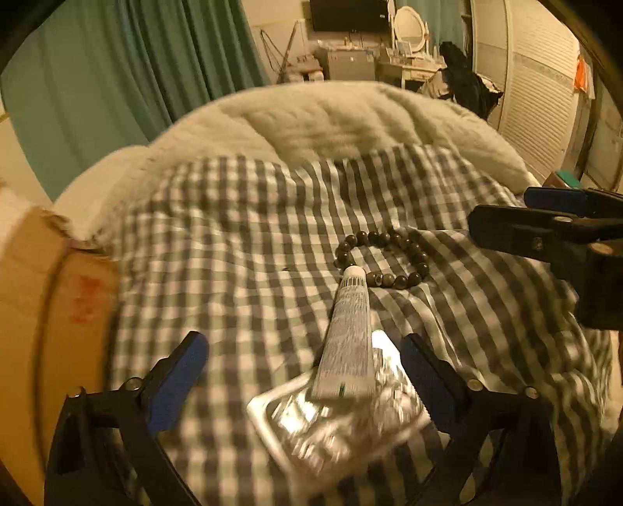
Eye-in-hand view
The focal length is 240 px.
- distance camera the white tube seen at x=349, y=331
Answer in cm. Round it. Spell it out.
- Fourteen centimetres
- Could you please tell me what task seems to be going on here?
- Picking up small items from checked fabric
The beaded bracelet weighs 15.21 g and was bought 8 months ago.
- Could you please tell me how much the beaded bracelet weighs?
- The beaded bracelet weighs 15.21 g.
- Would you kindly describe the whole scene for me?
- A gripper is positioned over a black-and-white checked cloth, on which a white tube, a silver pack and a dark beaded bracelet are lying. A cream quilted blanket is behind them, and a cardboard box stands on the left. The room beyond has green-blue curtains, a dark screen and an oval mirror on a white table.
- From the camera's point of view, is the checked sheet seen at x=234, y=253 or the silver blister pack seen at x=339, y=428 farther away?
- The checked sheet
- If you measured from the camera, how much farther would the spot at x=247, y=195 be than the spot at x=307, y=448 in cm? Round it. Spell it out.
- Ten centimetres
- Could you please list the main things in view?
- Tube, silver pack, beaded bracelet, checked cloth, cream blanket, cardboard box, curtains, mirror, screen, gripper
